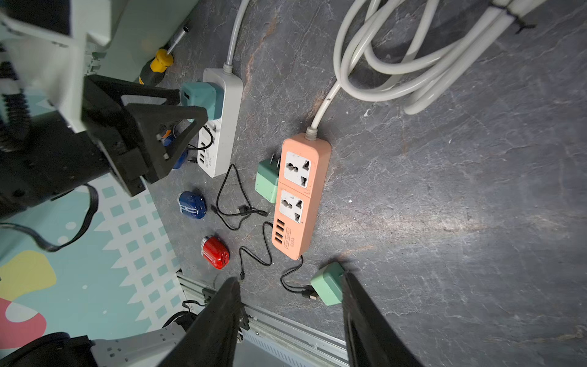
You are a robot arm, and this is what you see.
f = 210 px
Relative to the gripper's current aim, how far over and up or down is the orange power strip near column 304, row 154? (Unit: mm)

The move is 16 mm to the right and 8 mm up.

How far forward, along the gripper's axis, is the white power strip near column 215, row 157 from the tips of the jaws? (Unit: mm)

That'd be 248 mm.

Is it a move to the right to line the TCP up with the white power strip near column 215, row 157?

Nope

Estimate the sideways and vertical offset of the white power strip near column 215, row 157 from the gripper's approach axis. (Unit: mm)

The in-plane displacement from the gripper axis to the white power strip near column 215, row 157 amounts to 122 mm to the left and 33 mm down.

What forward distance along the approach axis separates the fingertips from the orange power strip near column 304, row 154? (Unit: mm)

151 mm more.

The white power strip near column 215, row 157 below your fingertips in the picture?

Nope.

